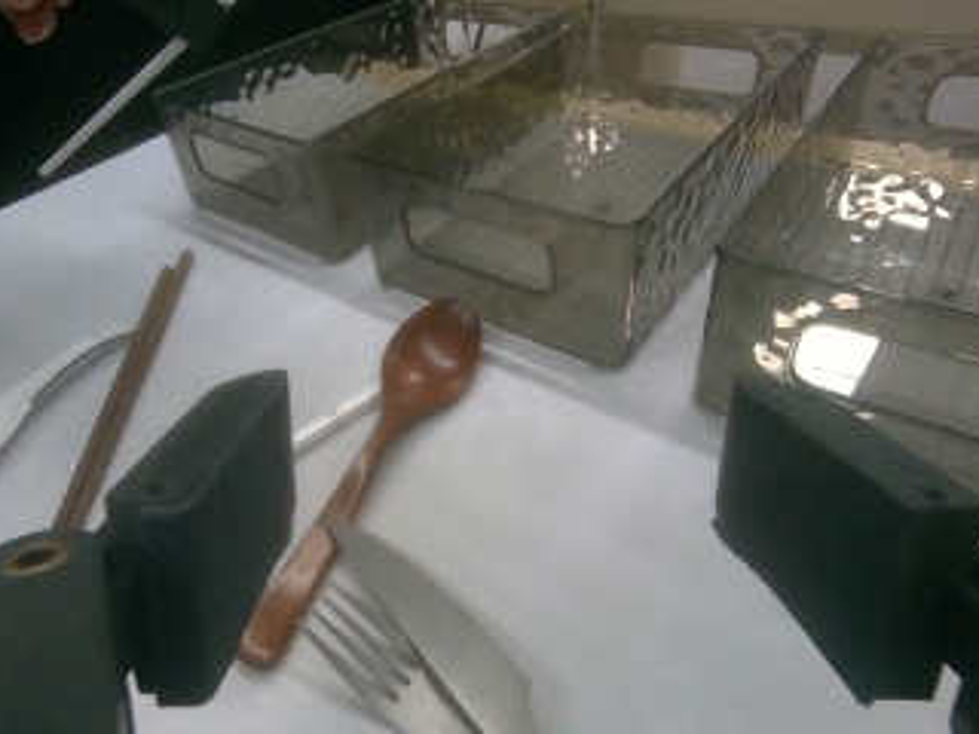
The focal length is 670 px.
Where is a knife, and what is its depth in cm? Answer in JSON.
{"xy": [481, 674], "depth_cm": 20.1}
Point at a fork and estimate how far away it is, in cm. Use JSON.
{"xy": [380, 665], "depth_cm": 21.4}
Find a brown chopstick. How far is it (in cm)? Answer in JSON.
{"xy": [148, 337], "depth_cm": 35.5}
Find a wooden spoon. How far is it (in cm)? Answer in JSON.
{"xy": [429, 356], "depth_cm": 29.6}
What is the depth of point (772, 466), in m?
0.086
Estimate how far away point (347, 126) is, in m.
0.357
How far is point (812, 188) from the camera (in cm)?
35.0
